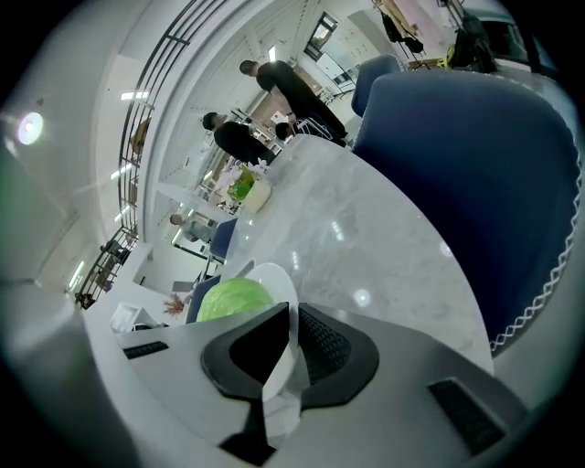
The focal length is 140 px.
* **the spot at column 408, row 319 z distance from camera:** 8.5 centimetres
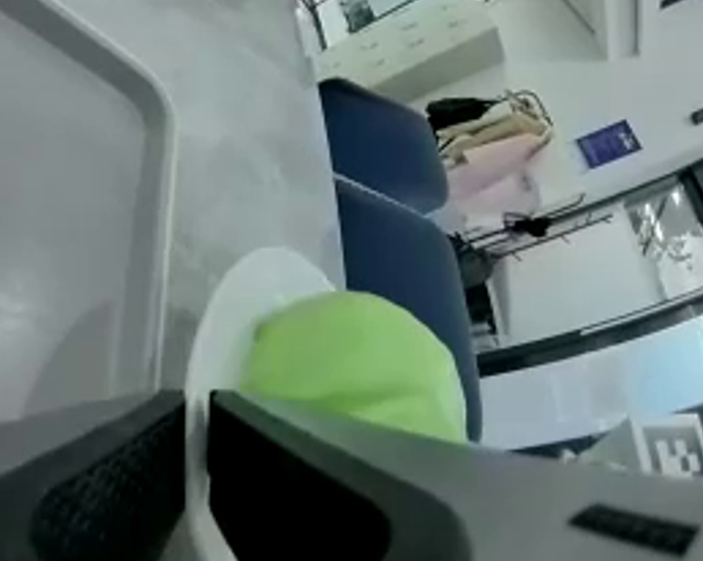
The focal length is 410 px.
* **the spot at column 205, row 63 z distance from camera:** 27.5 centimetres
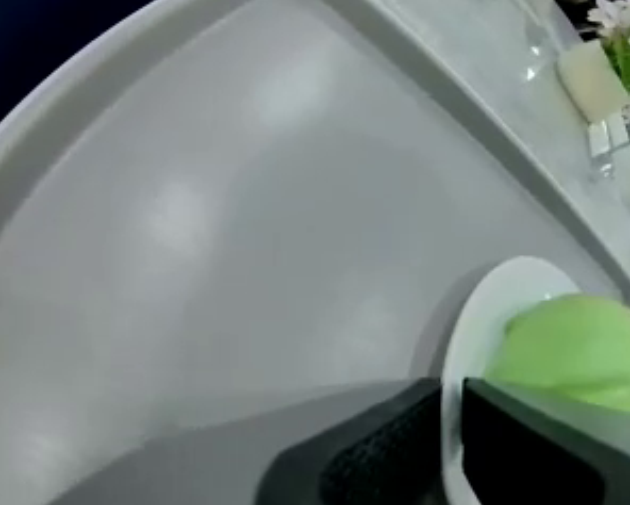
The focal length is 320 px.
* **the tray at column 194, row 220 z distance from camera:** 9.9 centimetres
